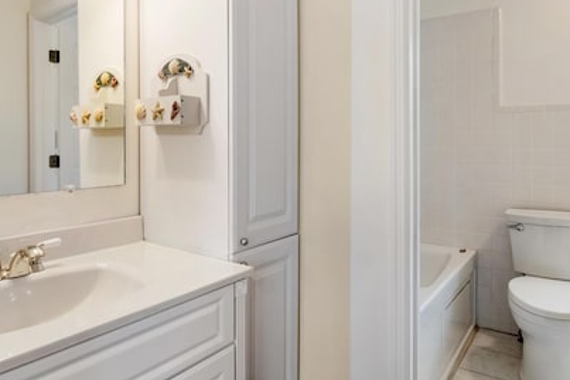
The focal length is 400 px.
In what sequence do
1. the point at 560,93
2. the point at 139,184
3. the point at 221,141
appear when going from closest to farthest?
the point at 221,141
the point at 139,184
the point at 560,93

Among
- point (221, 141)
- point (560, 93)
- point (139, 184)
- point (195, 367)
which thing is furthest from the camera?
point (560, 93)

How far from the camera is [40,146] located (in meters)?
1.27

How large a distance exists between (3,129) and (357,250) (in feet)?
3.90

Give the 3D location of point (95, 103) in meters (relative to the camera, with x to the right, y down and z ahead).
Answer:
(-0.68, -0.31, 1.40)

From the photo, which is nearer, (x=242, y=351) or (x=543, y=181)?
(x=242, y=351)

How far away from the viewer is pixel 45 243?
1142 millimetres

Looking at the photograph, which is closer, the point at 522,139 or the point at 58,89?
the point at 58,89

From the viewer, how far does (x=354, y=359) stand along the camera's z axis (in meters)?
1.47

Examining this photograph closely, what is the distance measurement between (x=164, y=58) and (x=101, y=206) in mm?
574

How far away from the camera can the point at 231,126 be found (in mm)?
1236

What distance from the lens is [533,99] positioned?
2452 mm

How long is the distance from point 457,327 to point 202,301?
184cm

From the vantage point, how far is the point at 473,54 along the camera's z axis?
2597 mm

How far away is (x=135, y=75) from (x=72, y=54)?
0.73 ft

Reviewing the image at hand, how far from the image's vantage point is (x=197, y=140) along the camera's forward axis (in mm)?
1330

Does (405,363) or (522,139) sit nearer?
(405,363)

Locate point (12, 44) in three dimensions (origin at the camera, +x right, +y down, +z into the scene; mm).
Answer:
(-837, -449, 1177)

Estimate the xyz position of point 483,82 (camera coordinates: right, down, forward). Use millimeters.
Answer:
(1280, -705, 2592)

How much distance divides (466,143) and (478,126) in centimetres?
13

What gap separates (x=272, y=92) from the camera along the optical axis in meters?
1.37

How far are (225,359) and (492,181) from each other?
2.17 metres

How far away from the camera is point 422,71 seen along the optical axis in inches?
111
